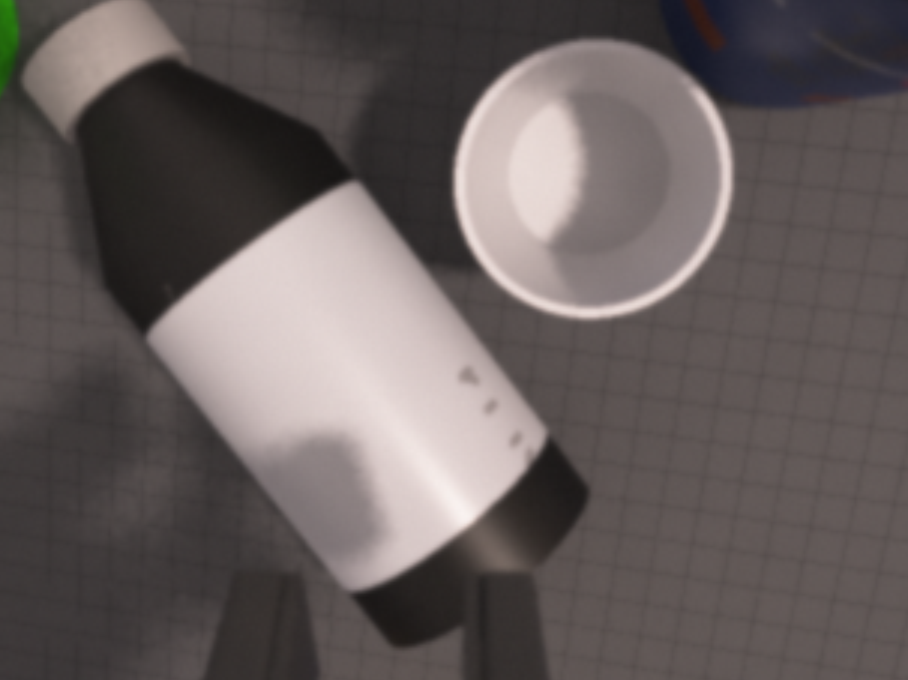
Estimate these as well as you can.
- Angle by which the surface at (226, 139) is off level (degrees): 50 degrees
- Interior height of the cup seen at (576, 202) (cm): 4 centimetres
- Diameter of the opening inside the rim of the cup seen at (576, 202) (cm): 4 centimetres
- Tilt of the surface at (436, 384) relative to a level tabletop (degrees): 48 degrees
